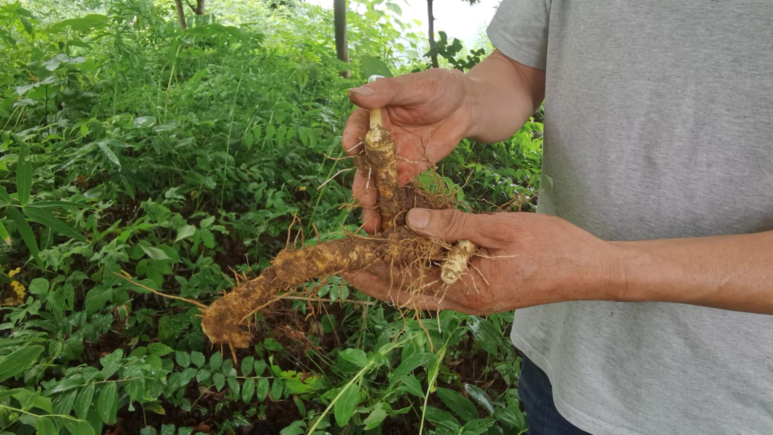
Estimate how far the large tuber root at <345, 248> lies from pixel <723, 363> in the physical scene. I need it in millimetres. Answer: roughly 211 mm
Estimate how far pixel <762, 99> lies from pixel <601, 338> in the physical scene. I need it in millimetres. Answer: roughly 149 mm
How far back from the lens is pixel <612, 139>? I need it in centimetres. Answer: roughly 29.6 cm
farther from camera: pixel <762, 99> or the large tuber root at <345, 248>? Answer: the large tuber root at <345, 248>
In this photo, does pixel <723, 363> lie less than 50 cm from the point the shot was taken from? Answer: yes
